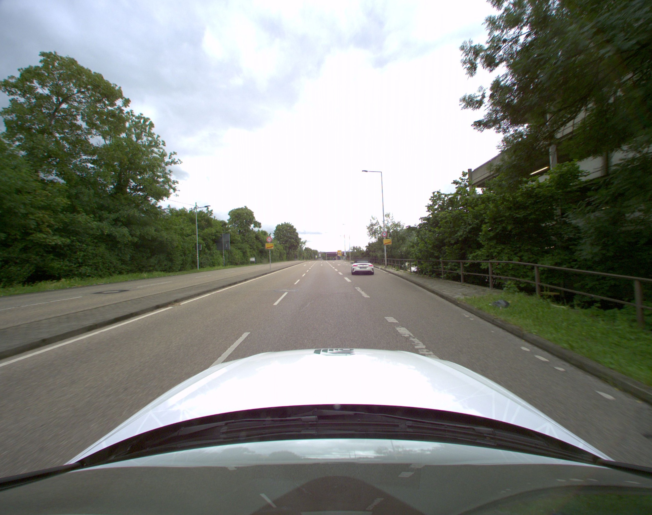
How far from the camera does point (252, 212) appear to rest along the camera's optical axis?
185 ft

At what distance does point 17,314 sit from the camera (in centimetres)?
683

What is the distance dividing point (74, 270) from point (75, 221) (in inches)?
121

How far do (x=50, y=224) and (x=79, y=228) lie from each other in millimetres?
1427

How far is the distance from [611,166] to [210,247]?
37914 mm

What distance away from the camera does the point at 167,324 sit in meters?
5.74

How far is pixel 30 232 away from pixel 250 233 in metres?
41.4

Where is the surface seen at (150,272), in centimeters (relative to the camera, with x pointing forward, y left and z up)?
(2164, 1599, -145)

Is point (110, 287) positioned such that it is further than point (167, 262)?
No

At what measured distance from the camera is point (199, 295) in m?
9.85

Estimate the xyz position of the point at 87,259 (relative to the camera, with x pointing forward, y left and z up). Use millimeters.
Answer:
(15675, 15600, -223)

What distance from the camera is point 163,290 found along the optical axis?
1164 cm

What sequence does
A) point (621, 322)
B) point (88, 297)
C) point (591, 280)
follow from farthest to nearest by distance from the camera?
point (88, 297) > point (591, 280) > point (621, 322)

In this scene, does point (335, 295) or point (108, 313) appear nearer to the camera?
point (108, 313)

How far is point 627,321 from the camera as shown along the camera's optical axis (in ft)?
15.1

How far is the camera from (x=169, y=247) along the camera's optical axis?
2325cm

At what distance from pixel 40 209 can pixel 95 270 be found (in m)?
4.67

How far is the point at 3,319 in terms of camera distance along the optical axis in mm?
6269

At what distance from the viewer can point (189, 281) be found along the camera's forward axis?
16.3m

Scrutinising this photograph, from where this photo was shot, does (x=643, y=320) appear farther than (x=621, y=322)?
Yes

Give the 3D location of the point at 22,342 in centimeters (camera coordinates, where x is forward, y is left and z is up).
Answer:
(419, 530, -146)

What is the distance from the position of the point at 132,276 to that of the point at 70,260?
12.1ft

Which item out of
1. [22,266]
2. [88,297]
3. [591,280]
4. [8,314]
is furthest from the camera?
[22,266]
